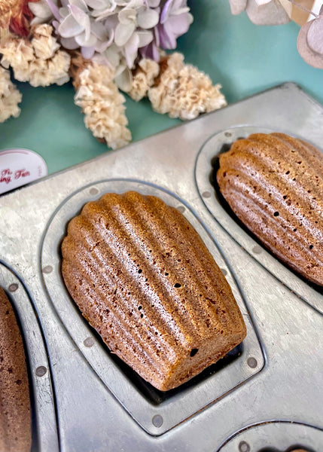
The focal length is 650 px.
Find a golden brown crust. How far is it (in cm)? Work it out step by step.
Position in the image: (150, 287)
Opposite edges: (86, 204), (209, 364)
Size in the image = sqrt((209 - 86)^2 + (364 - 204)^2) = 202 px
True size: about 6.8 cm
Depth = focal length * true size / size in the image = 650 * 6.8 / 202 = 21.9 cm
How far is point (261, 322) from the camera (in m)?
0.222
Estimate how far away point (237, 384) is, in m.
0.212
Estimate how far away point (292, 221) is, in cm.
23.2
